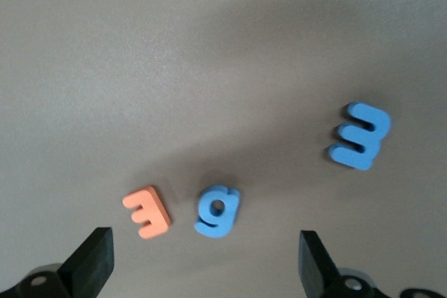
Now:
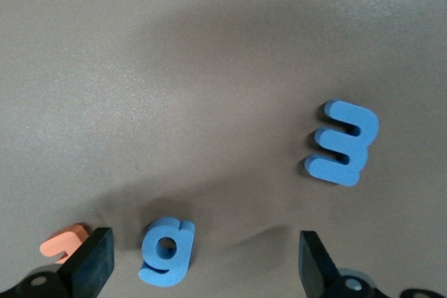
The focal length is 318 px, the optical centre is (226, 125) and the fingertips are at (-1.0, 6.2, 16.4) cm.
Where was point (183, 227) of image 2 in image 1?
[231, 193]
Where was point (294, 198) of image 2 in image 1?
[319, 177]
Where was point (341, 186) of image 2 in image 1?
[357, 170]
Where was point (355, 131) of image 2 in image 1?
[371, 127]
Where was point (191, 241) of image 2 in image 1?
[237, 204]
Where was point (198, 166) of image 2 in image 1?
[245, 145]
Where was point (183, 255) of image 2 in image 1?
[230, 214]
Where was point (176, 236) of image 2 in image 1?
[225, 199]
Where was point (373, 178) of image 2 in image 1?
[383, 165]
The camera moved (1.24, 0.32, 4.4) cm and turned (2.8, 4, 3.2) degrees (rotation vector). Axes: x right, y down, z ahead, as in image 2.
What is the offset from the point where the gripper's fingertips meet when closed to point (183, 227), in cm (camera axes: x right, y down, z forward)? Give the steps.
Same point in image 1: (231, 193)
Lens distortion: small
With the camera's turn undone = (231, 193) rotated by (-2.8, -4, -3.2) degrees = (213, 210)
Disparity in x = 213 − 183 = 30 px
Pixels from centre = 213 − 226 = -13 px
Depth = (focal length × move right − pixels from centre × move ahead) / disparity = (318 × 1.24 − (-13) × 4.4) / 30 = (394.32 − (-57.2)) / 30 = 451.52 / 30 = 15.1 cm
Right of the camera = (x − centre x) × depth / focal length = (183 − 226) × 15.1 / 318 = -2.0 cm
Down from the camera = (y − centre y) × depth / focal length = (227 − 125) × 15.1 / 318 = 4.8 cm
From the fingertips = (right, down, depth) − fingertips = (-2.0, 4.8, 15.1) − (-1.0, 6.2, 16.4) = (-1.0, -1.4, -1.3) cm
Would closing now pinch that exact spot? maybe
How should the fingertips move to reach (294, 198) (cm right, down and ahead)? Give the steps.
Same point in image 1: (319, 177)
Lens distortion: small
With the camera's turn undone = (319, 177) rotated by (-2.8, -4, -3.2) degrees = (299, 187)
Disparity in y = 187 − 198 = -11 px
Pixels from centre = 187 − 125 = 62 px
Depth = (focal length × move down − pixels from centre × move ahead) / disparity = (318 × 0.32 − 62 × 4.4) / (-11) = (101.76 − 272.8) / (-11) = -171.04 / (-11) = 15.5 cm
Right of the camera = (x − centre x) × depth / focal length = (294 − 226) × 15.5 / 318 = 3.3 cm
Down from the camera = (y − centre y) × depth / focal length = (198 − 125) × 15.5 / 318 = 3.6 cm
From the fingertips = (right, down, depth) − fingertips = (3.3, 3.6, 15.5) − (-1.0, 6.2, 16.4) = (4.3, -2.6, -0.9) cm
Would closing now pinch that exact spot? no
